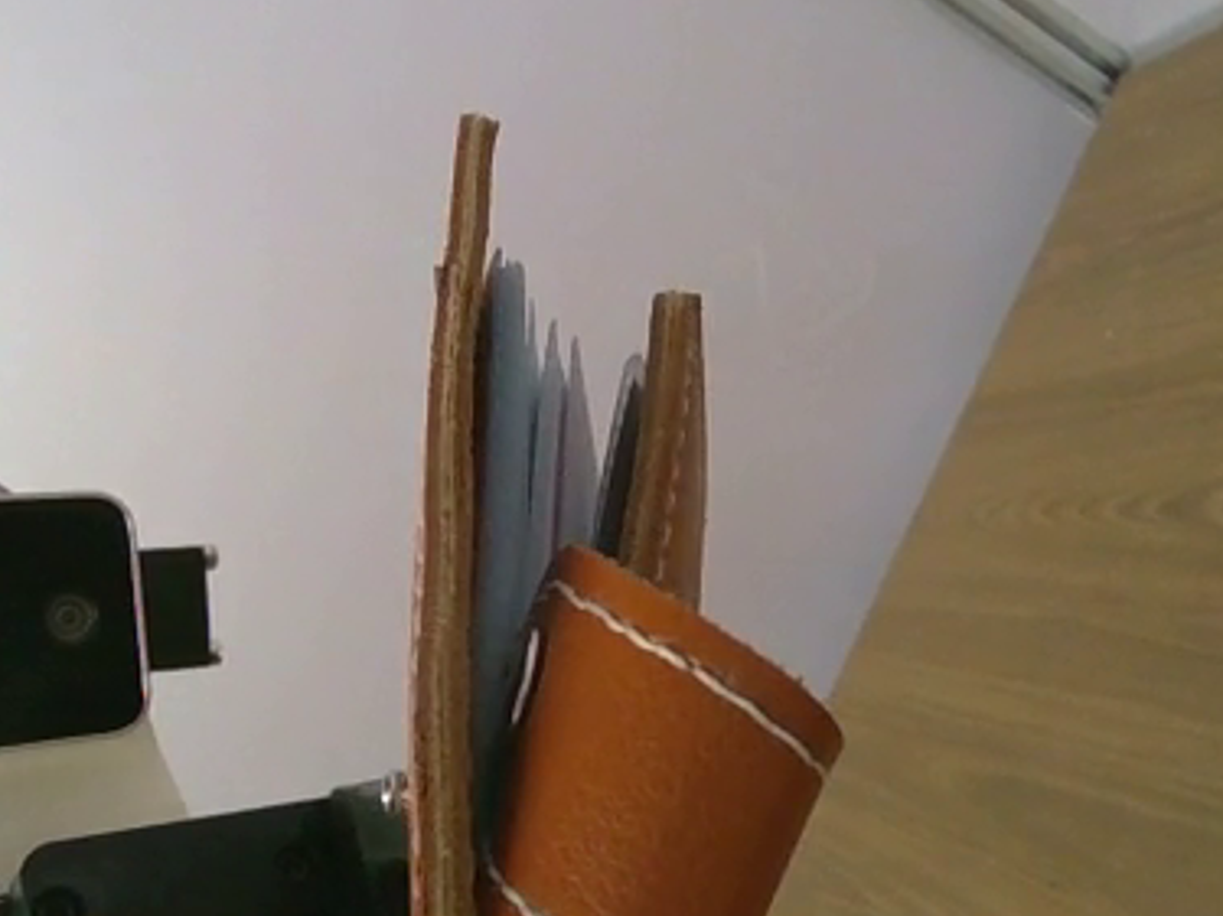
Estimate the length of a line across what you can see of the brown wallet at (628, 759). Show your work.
Physical size ~ 2.6 cm
Endpoints: (409, 759), (833, 759)
Size in the image = 833 - 409 = 424 px
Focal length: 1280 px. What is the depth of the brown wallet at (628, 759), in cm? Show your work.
Depth = focal length * physical size / size in the image = 1280 * 2.6 / 424 = 7.8 cm
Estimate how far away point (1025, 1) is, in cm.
76.4
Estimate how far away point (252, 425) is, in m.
0.696
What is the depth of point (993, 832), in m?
0.542
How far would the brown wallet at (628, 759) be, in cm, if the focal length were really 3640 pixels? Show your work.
Depth = focal length * physical size / size in the image = 3640 * 2.6 / 424 = 22.3 cm
